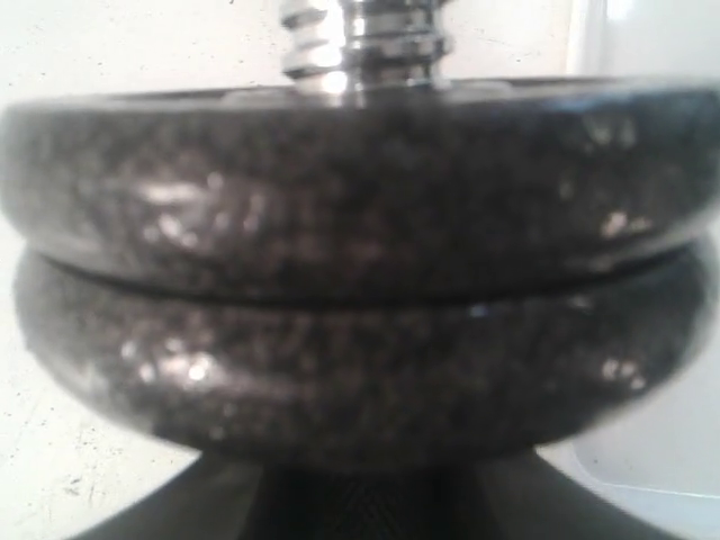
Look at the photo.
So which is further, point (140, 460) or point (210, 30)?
Point (210, 30)
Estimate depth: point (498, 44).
25.6 cm
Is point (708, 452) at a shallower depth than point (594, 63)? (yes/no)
Yes
